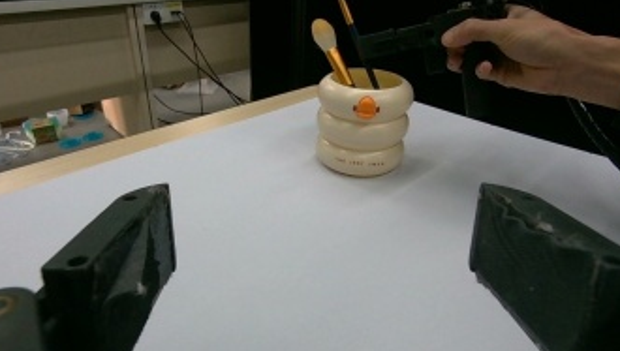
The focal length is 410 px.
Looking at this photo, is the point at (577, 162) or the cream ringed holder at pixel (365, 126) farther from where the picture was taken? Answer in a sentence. Comparing the point at (577, 162) with the cream ringed holder at pixel (365, 126), the object at greater depth is the point at (577, 162).
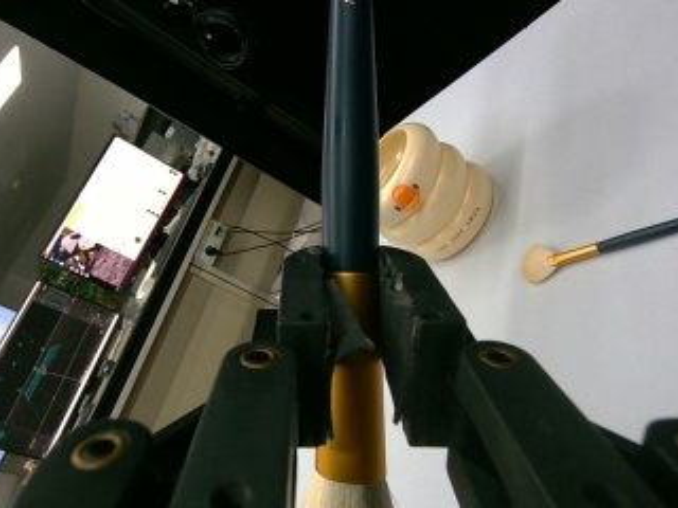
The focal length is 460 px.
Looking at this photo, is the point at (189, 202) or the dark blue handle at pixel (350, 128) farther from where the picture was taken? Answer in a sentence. Comparing the point at (189, 202) with the dark blue handle at pixel (350, 128), the object at greater depth is the point at (189, 202).
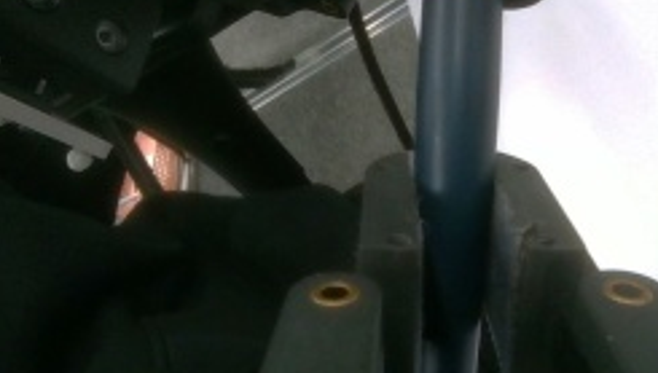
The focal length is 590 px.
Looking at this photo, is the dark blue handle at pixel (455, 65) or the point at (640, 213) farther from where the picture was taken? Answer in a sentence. Comparing the dark blue handle at pixel (455, 65) with the point at (640, 213), the object at greater depth is the point at (640, 213).
